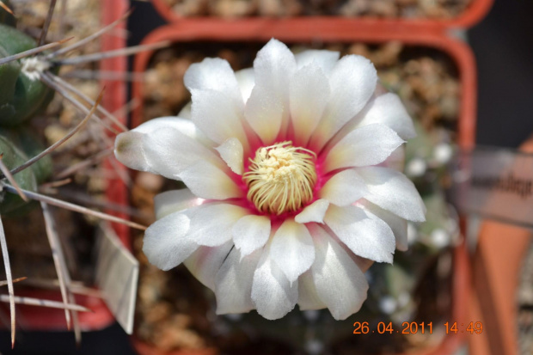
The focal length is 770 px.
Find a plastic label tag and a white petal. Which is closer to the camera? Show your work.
Plastic label tag: at (117, 277), depth ≈ 16.7 cm
White petal: at (162, 147), depth ≈ 12.9 cm
Depths: 12.9 < 16.7
Answer: white petal
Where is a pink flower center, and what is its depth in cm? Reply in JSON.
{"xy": [281, 178], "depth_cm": 13.4}
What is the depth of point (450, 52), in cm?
20.7
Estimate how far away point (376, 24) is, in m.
0.206
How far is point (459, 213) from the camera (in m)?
0.208
